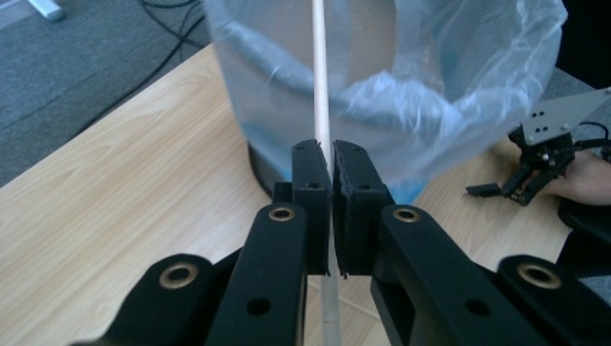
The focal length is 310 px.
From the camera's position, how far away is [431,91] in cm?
16.3

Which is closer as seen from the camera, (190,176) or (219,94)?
(190,176)

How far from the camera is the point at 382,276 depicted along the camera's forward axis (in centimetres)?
8.0

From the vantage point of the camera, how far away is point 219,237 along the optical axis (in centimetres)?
38.9

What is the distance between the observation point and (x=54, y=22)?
1292 millimetres

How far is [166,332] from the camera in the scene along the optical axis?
1.88 inches

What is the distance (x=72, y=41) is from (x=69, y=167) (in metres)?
1.206

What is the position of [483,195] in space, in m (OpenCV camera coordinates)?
(0.247, 0.031, 0.432)

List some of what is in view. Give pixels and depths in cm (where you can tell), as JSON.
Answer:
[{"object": "stick", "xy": [322, 80]}, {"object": "bag", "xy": [434, 94], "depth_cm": 16.2}]

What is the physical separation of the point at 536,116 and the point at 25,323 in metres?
0.626

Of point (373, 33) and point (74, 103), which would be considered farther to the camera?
point (74, 103)

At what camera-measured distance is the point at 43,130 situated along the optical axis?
1.110 meters

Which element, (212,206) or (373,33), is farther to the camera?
(212,206)

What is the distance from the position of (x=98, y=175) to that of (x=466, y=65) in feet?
1.447

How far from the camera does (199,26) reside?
137.1 cm

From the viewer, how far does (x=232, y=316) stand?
0.049 meters

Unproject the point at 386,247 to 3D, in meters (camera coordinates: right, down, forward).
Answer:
(0.019, 0.017, 0.072)
